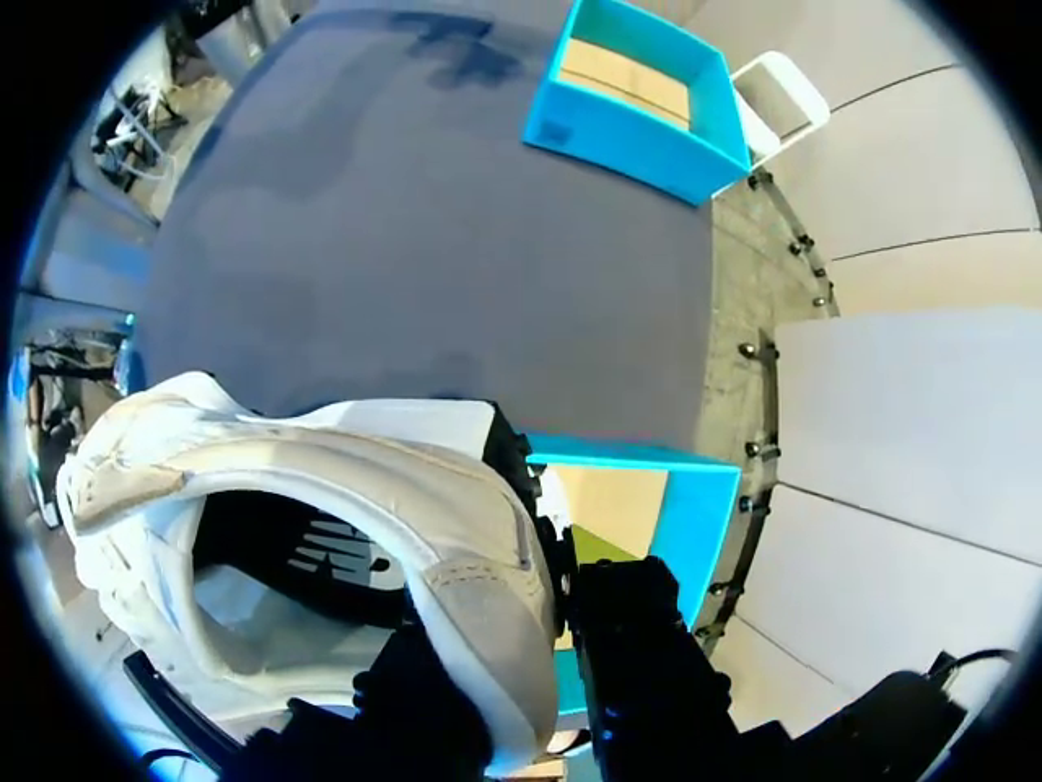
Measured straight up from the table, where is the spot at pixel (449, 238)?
0.0 cm.
